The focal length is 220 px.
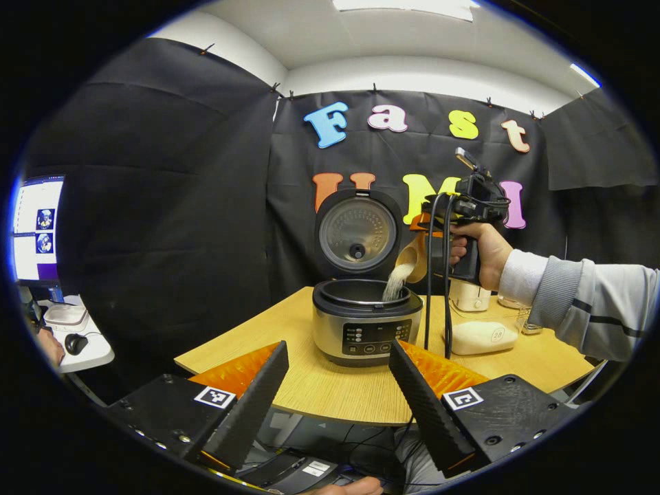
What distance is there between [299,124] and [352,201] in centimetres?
99.2

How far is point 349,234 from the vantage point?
1.773 ft

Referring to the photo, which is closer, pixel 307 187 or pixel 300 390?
pixel 300 390

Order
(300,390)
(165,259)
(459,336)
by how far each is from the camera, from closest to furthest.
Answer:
(300,390), (459,336), (165,259)

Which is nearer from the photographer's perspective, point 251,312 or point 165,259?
point 165,259

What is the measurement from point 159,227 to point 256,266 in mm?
552

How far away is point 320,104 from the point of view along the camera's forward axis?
1108 millimetres

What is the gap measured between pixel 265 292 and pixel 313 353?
2.460ft

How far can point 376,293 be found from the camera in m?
0.47

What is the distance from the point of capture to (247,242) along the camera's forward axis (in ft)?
3.38

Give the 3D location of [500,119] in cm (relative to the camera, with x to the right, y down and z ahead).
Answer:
(106.1, -94.1, 83.3)

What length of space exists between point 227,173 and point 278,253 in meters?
0.54

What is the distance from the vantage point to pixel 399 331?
1.208 feet

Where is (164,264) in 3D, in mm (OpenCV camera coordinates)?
(-644, 72, 669)

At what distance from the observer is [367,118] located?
107.6cm

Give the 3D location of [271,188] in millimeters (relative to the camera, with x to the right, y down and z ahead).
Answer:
(-320, -357, 1112)

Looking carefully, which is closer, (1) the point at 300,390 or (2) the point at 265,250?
(1) the point at 300,390

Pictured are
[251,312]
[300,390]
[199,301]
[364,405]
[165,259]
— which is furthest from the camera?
[251,312]

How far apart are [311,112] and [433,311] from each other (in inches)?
54.57

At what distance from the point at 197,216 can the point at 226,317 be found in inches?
21.21

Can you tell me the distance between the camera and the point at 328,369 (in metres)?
0.38

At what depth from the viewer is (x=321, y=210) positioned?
19.84 inches

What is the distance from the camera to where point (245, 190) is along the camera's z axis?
0.99m
